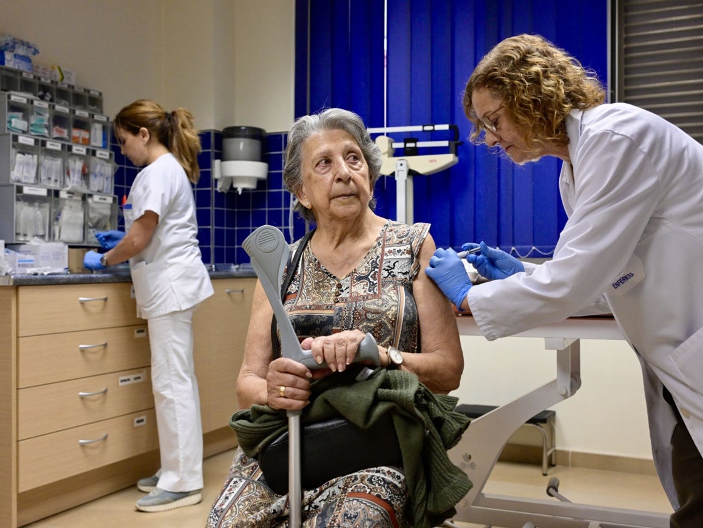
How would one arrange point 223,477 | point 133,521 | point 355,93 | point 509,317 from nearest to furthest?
point 509,317, point 133,521, point 223,477, point 355,93

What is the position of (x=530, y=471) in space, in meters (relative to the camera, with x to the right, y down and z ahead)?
(0.80, 0.93, 3.26)

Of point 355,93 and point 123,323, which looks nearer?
point 123,323

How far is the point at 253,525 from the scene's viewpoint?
4.35 ft

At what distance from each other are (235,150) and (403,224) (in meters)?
2.43

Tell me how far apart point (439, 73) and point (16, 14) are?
6.62ft

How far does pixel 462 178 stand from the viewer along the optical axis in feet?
12.1

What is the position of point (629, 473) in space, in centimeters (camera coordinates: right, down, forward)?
(122, 92, 319)

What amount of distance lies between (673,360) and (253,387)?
2.76ft

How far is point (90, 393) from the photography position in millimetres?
2758

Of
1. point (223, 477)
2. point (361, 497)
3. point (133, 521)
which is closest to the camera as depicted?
point (361, 497)

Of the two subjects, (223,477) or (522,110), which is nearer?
(522,110)

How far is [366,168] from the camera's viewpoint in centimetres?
170

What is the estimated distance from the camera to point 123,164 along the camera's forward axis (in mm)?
3860

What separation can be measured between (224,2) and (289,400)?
3427 millimetres

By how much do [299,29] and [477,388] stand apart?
2189mm

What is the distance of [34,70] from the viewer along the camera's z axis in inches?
132

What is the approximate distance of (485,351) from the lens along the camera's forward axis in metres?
3.47

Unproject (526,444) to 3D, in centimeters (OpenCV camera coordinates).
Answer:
(81, 83, 337)

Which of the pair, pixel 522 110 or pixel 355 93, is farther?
pixel 355 93

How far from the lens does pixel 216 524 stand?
1328mm

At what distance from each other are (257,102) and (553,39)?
169 centimetres

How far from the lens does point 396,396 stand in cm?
124
